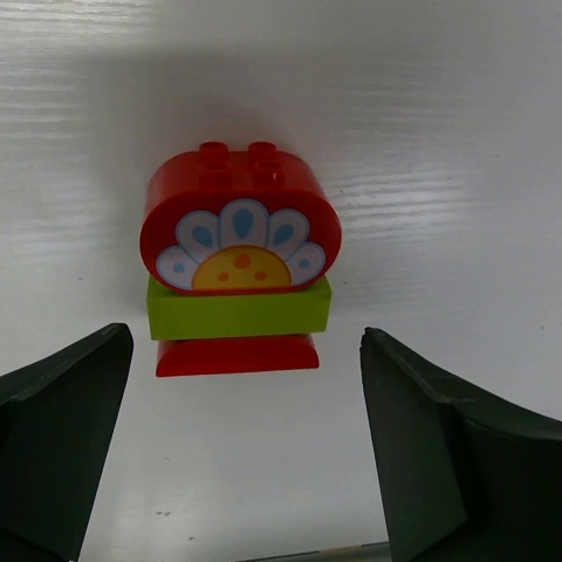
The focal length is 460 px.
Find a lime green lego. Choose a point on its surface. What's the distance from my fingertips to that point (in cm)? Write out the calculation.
Where the fingertips would meet: pixel (240, 336), depth ~ 14.9 cm
Lime green lego: pixel (179, 316), depth ~ 15.6 cm
Forward = object depth - fingertip depth = 15.6 - 14.9 = 0.7 cm
Right of the fingertips ~ -2.1 cm
Down from the fingertips ~ -0.6 cm
Distance = sqrt(forward**2 + right**2 + down**2) = sqrt(0.7**2 + (-2.1)**2 + (-0.6)**2) = 2.3 cm
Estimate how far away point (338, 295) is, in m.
0.200
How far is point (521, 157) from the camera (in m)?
0.170
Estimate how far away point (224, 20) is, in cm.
13.3
